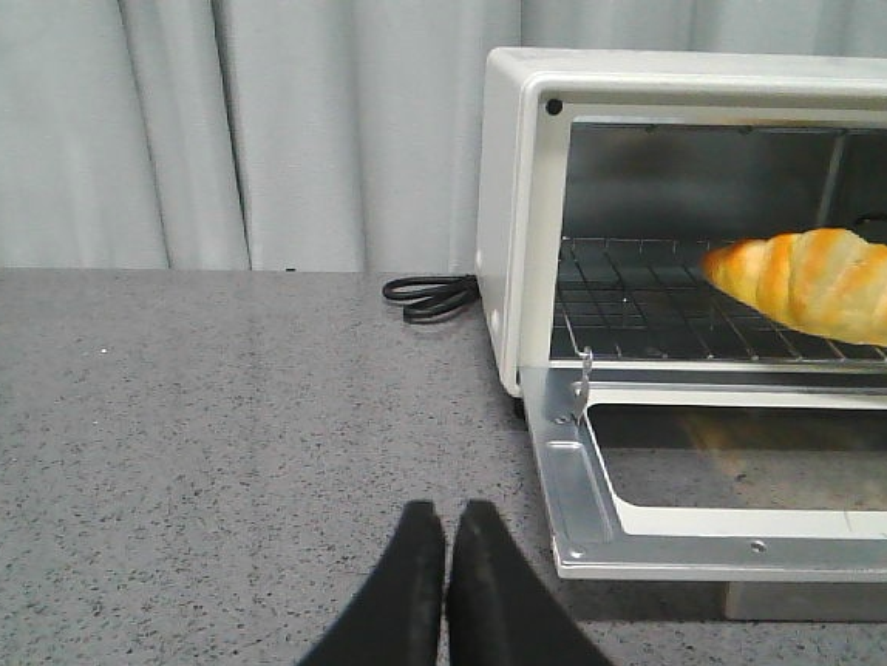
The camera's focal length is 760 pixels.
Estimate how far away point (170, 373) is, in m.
0.518
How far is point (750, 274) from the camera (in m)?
0.433
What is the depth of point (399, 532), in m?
0.099
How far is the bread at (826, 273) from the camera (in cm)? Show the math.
Physical size ~ 5.8 cm
Opposite edges: (819, 334), (832, 229)
Size in the image = sqrt((832 - 819)**2 + (334 - 229)**2) = 106 px
Distance from the camera = focal length * physical size / size in the image = 760 * 5.8 / 106 = 41.6 cm
